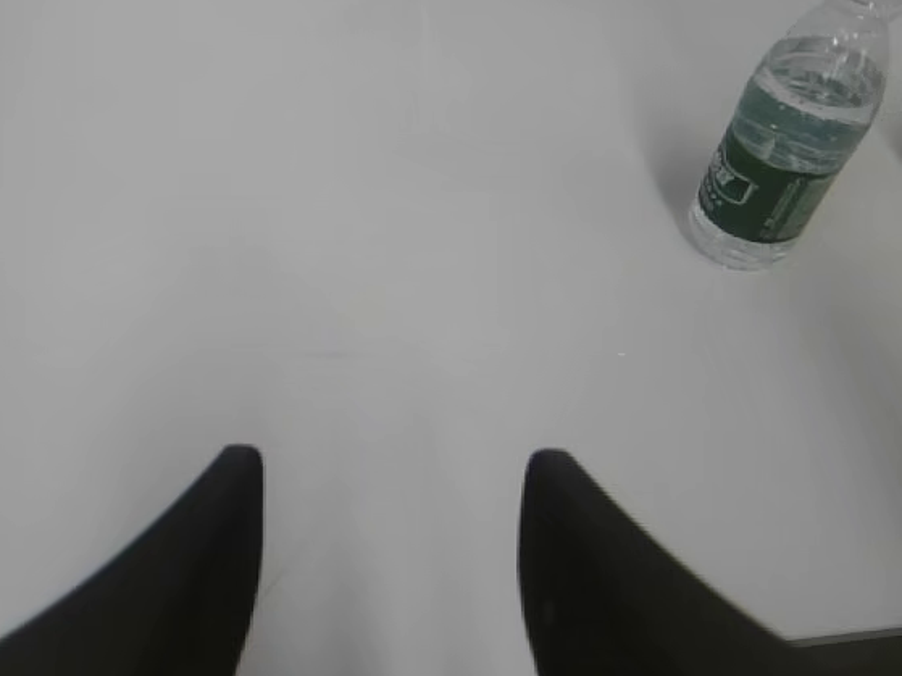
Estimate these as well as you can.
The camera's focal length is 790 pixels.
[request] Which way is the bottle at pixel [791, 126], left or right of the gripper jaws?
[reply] right
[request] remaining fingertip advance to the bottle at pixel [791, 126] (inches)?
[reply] 11.0 in
